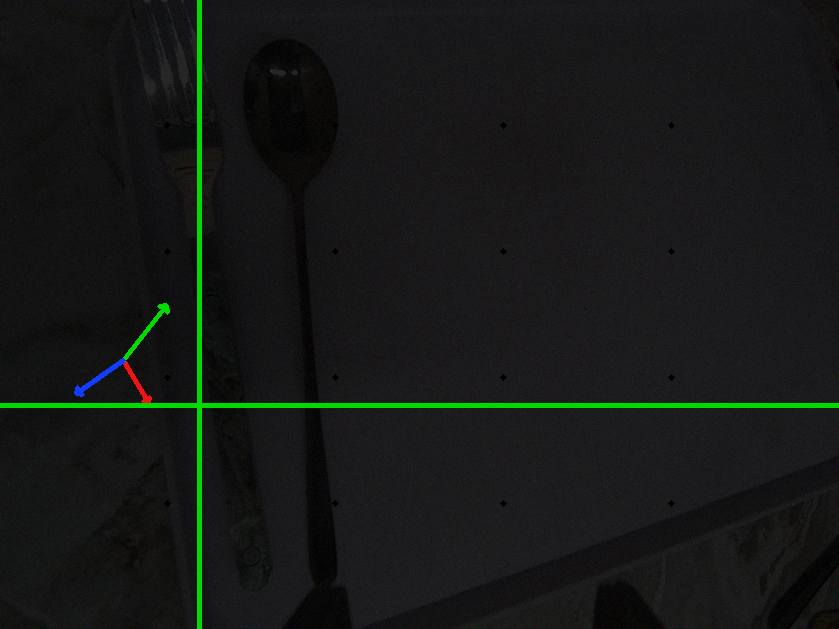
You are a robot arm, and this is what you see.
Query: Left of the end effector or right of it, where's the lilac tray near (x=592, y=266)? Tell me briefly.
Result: Right!
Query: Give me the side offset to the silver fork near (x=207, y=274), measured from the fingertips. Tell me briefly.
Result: That's 10.8 cm to the left.
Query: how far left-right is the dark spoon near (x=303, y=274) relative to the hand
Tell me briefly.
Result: Best guess: 7.4 cm to the left.
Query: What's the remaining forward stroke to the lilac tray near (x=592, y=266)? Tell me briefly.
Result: 17.9 cm from the fingertips.
